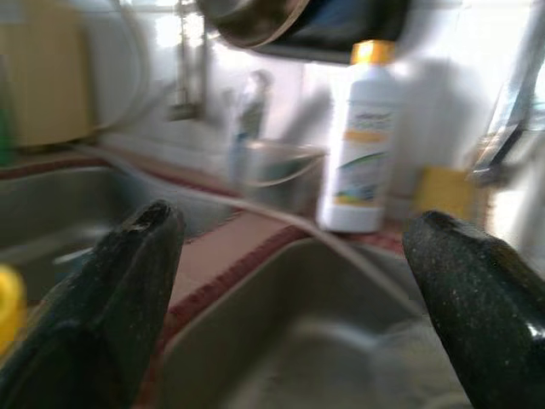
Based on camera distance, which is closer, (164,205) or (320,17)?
(164,205)

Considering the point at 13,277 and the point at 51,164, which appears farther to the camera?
the point at 51,164

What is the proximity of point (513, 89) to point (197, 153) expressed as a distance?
0.493 metres

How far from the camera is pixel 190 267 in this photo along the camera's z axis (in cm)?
34.2

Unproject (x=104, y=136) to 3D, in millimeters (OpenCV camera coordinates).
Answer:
(-375, -142, 769)

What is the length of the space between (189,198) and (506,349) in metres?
0.528

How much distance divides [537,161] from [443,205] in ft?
0.359

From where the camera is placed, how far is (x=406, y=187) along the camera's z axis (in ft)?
1.538

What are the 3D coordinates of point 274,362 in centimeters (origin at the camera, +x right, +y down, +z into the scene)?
(0.5, 20.4, 42.9)

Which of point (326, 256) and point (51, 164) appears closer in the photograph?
point (326, 256)

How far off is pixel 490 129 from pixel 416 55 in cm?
12.7

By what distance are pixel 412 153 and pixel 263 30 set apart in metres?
0.260

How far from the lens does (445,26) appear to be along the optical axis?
405 mm

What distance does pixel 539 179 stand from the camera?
343 millimetres

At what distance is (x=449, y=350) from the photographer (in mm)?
78

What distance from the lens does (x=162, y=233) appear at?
0.079 m

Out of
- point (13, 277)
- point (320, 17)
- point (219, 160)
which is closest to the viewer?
point (13, 277)

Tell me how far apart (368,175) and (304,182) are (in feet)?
0.270

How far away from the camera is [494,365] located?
0.209 feet

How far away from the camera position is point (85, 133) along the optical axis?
0.744m

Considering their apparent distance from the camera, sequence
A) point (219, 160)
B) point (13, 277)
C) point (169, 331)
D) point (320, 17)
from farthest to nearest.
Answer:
point (219, 160) > point (320, 17) > point (169, 331) > point (13, 277)

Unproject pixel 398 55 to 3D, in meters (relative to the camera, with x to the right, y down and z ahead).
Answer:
(0.163, -0.184, 0.436)

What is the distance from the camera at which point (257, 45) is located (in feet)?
1.579
